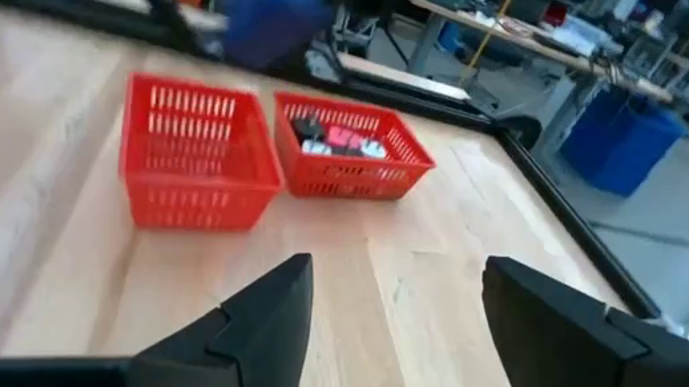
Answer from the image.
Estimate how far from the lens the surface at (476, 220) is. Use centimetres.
Approx. 49.1 centimetres
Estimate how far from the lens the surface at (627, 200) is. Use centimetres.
Approx. 296.9 centimetres
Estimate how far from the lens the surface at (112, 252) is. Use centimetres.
Approx. 29.8 centimetres
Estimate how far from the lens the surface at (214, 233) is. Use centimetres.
Approx. 34.3 centimetres
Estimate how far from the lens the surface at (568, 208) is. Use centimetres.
Approx. 56.0 centimetres
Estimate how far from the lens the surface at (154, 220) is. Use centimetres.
Approx. 32.0 centimetres
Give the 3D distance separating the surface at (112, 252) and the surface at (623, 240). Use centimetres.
Approx. 283.9 centimetres
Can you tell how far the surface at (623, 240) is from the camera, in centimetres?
Approx. 247.4 centimetres
